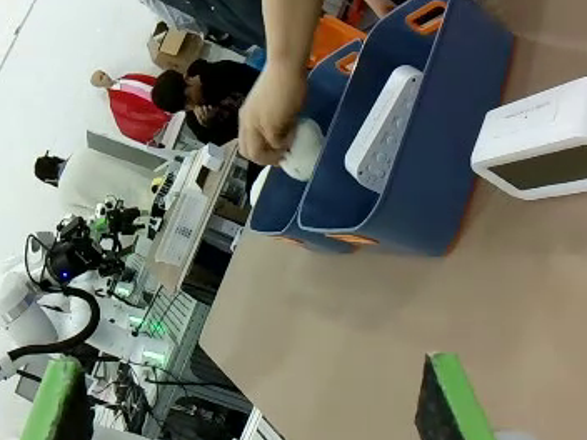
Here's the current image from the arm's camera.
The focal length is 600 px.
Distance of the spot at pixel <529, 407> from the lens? Close to 39.4cm.
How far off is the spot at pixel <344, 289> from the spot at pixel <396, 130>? Looks like 22.0cm.
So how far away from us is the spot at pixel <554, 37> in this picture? 52.4cm from the camera.
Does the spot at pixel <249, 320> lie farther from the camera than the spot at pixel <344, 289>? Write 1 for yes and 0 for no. 1
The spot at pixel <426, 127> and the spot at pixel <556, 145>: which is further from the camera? The spot at pixel <426, 127>.
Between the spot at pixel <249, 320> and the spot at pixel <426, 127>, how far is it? Somewhere around 59.7cm.
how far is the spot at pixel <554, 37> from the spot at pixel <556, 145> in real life I get 20.7cm.
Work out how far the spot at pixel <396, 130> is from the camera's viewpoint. Its depth is about 62.6cm.
